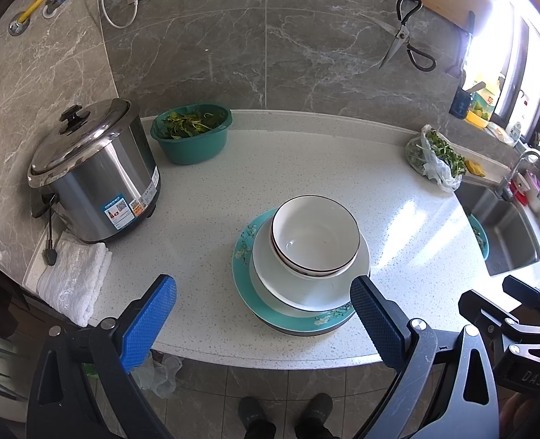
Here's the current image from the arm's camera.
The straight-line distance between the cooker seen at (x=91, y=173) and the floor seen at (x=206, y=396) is 36.9 inches.
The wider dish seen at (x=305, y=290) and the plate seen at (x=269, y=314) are 2.2 inches apart.
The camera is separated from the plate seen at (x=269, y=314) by 9.3 inches.
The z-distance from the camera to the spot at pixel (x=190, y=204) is 16.8 inches.
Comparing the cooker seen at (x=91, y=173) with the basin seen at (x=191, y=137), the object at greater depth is the basin.
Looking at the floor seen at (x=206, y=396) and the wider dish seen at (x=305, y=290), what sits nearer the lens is the wider dish.
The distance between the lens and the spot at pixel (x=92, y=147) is 9.1 inches.
